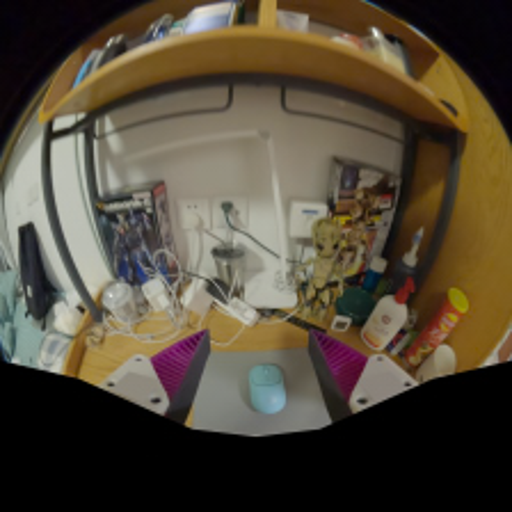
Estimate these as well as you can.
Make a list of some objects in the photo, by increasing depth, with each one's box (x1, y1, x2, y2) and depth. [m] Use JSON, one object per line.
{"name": "light blue computer mouse", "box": [249, 363, 286, 414], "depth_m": 0.308}
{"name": "gray mouse pad", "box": [192, 347, 331, 437], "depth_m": 0.313}
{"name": "white pump bottle", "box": [361, 277, 414, 350], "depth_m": 0.333}
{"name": "clear plastic cup", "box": [103, 281, 137, 322], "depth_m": 0.398}
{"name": "model kit box", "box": [96, 181, 176, 286], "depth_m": 0.412}
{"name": "model kit box", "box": [327, 158, 400, 277], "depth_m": 0.416}
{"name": "white power adapter", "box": [181, 279, 213, 315], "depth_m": 0.442}
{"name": "white power strip", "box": [215, 297, 261, 327], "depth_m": 0.461}
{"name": "white power adapter", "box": [142, 279, 171, 311], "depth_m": 0.463}
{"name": "silver metal tumbler", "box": [213, 245, 245, 299], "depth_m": 0.467}

